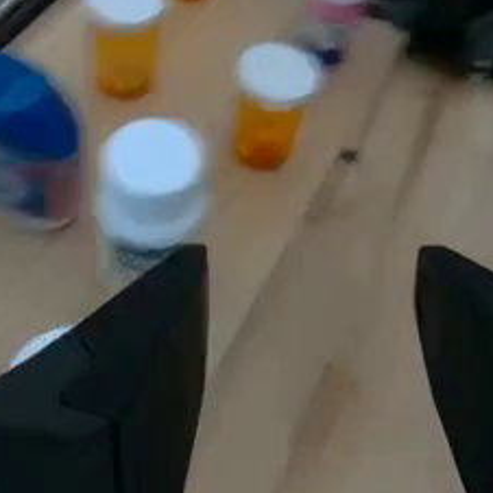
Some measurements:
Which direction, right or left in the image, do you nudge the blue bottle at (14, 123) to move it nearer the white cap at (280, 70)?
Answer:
right
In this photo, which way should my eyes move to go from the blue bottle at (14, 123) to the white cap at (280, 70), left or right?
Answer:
right
